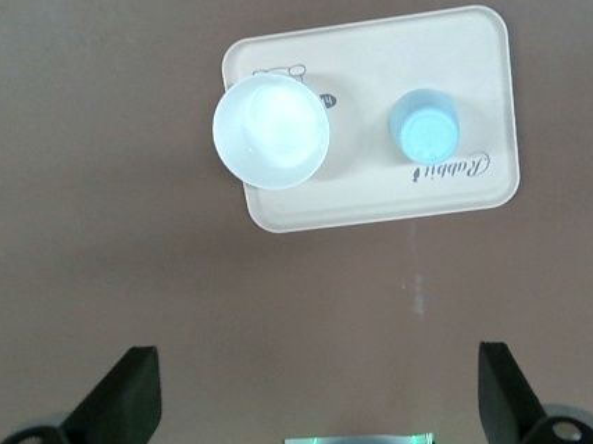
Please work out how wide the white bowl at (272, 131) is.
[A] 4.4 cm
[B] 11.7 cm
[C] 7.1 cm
B
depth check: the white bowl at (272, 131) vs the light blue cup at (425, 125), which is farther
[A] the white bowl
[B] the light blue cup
A
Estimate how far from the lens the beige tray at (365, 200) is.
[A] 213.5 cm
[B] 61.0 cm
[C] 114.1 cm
B
